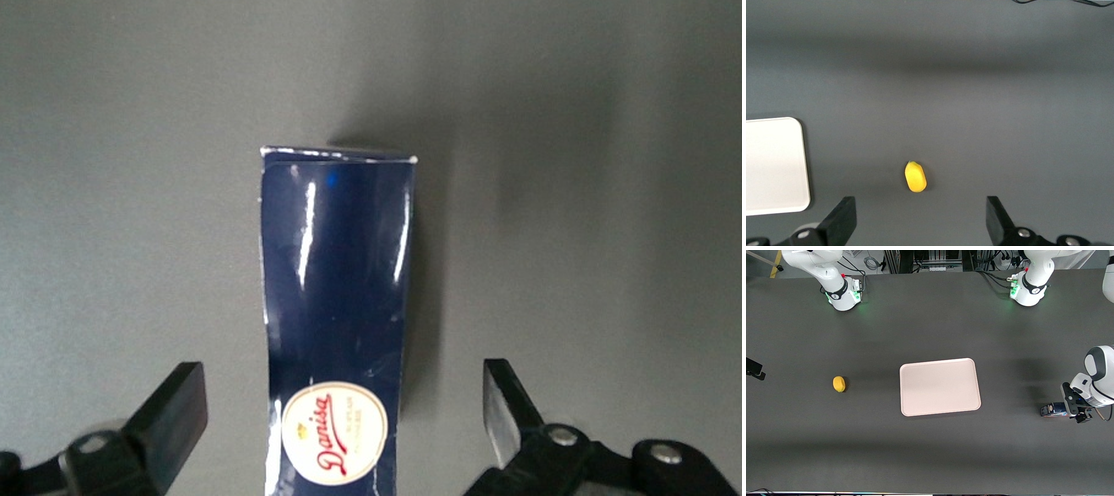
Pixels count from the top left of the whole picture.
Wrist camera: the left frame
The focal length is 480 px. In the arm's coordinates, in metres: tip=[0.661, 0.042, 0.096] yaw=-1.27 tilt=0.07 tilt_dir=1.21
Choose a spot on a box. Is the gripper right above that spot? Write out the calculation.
Box: at (340, 337)
Where the gripper would land: (339, 360)
Offset right in the image ≈ 0.004 m
Offset up in the image ≈ 0.020 m
Image right, in the arm's axes = (cos(yaw), sin(yaw)) = (cos(-1.27), sin(-1.27)) = (0.296, -0.955)
Image up, in the arm's axes = (-sin(yaw), cos(yaw)) = (0.955, 0.296)
Move = offset right · image right + offset up · image up = 0.004 · (0.296, -0.955) + 0.020 · (0.955, 0.296) = (0.020, 0.002) m
New position = tip + move = (0.661, 0.042) + (0.020, 0.002) = (0.681, 0.044) m
Distance to move = √(0.020² + 0.002²) = 0.02010 m
Lined up (within 0.02 m)? 0.02010 ≥ 0.02, so no
